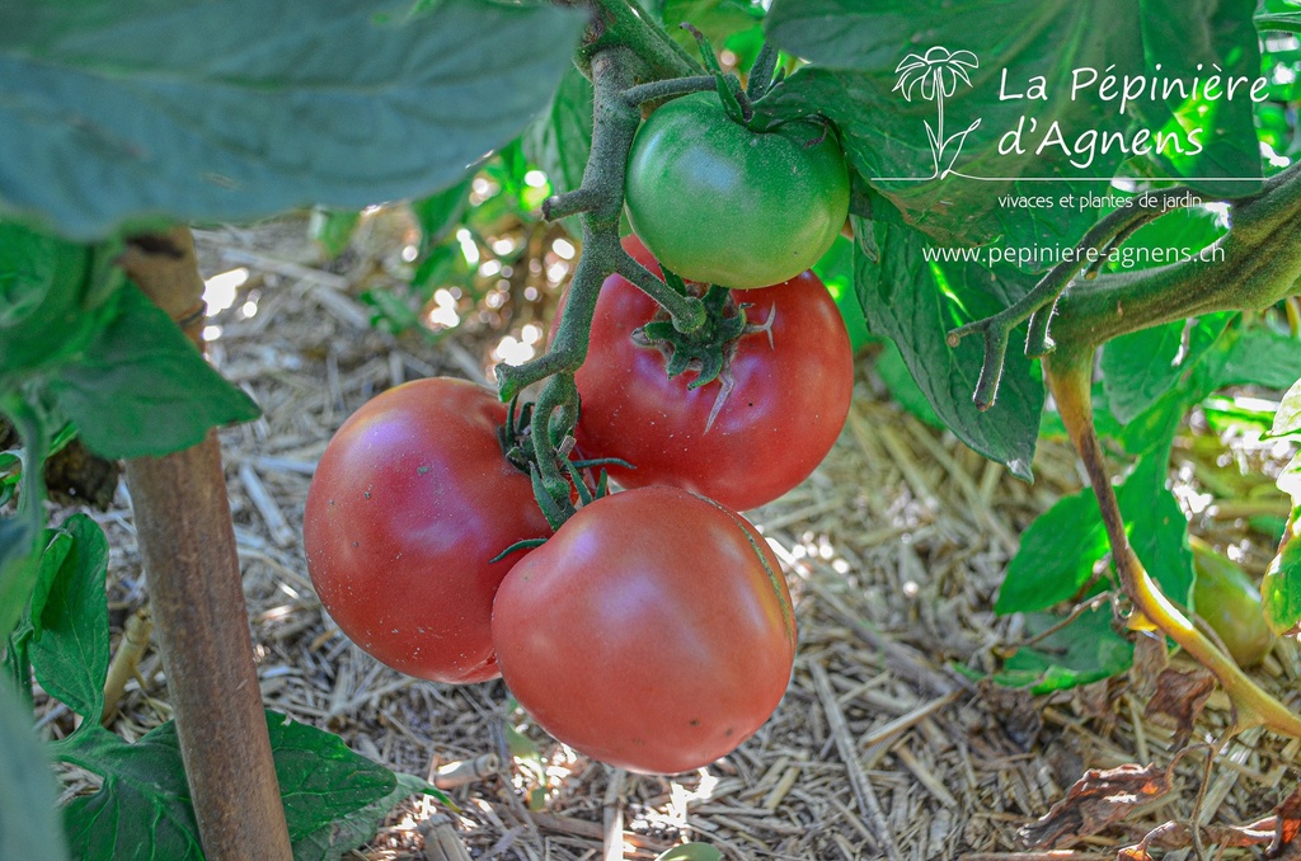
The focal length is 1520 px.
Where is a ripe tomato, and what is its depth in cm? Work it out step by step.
Location: (418, 527)
Edges: (416, 676), (423, 381)
Span in pixels = √((423 − 416)² + (676 − 381)²) = 295 px
Actual span ≈ 7.4 cm
Distance from the camera = focal length × actual span ÷ span in pixels = 1520 × 7.4 ÷ 295 = 38.1 cm
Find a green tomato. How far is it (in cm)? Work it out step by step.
Location: (734, 194)
Edges: (628, 173), (846, 215)
Span in pixels = √((846 − 628)² + (215 − 173)²) = 222 px
Actual span ≈ 5.3 cm
Distance from the camera = focal length × actual span ÷ span in pixels = 1520 × 5.3 ÷ 222 = 36.3 cm
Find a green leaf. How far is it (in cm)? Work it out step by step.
Location: (926, 328)
Edges: (862, 219), (1031, 476)
Span in pixels = √((1031 − 862)² + (476 − 219)²) = 308 px
Actual span ≈ 8.4 cm
Distance from the camera = focal length × actual span ÷ span in pixels = 1520 × 8.4 ÷ 308 = 41.5 cm
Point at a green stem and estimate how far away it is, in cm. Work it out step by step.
Location: (590, 266)
Edges: (558, 507), (616, 4)
Span in pixels = √((616 − 558)² + (507 − 4)²) = 506 px
Actual span ≈ 12.5 cm
Distance from the camera = focal length × actual span ÷ span in pixels = 1520 × 12.5 ÷ 506 = 37.5 cm
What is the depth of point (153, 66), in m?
0.266
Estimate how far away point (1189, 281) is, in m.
0.412
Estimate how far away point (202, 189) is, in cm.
26.1
